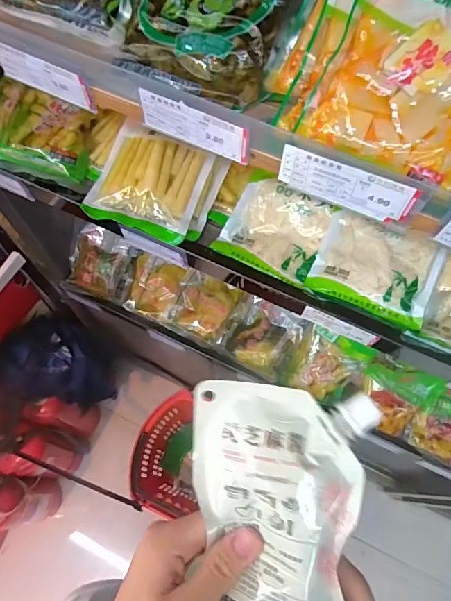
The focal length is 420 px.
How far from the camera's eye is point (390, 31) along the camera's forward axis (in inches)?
11.54

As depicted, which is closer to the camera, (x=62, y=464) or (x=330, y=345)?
(x=330, y=345)

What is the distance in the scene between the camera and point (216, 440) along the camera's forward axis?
263 mm

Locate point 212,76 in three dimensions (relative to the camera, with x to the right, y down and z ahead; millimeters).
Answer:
(-11, -186, 349)

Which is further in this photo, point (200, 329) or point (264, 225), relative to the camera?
point (200, 329)

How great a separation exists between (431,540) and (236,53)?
165.7cm

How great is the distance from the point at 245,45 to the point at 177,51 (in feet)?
0.184

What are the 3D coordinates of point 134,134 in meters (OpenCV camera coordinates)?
(-0.130, -0.238, 0.602)

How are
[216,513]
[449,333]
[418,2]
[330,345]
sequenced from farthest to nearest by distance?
1. [330,345]
2. [449,333]
3. [418,2]
4. [216,513]

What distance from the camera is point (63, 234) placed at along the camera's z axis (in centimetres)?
98.5

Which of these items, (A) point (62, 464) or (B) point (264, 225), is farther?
(A) point (62, 464)

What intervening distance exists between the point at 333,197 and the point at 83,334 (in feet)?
3.290

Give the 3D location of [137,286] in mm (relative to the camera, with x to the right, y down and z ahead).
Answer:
(-218, -34, 1040)

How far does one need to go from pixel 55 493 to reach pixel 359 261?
1.359m

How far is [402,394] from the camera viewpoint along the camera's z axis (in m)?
0.896

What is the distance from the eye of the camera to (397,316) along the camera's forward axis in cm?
51.4

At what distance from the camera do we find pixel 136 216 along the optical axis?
0.558 metres

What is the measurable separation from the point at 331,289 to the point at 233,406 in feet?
1.005

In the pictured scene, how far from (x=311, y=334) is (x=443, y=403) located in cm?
30.3

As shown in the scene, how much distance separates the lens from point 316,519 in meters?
0.242

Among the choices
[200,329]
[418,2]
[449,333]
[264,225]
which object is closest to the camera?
[418,2]

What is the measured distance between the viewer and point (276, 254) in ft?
1.800

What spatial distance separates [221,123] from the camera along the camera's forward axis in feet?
1.070
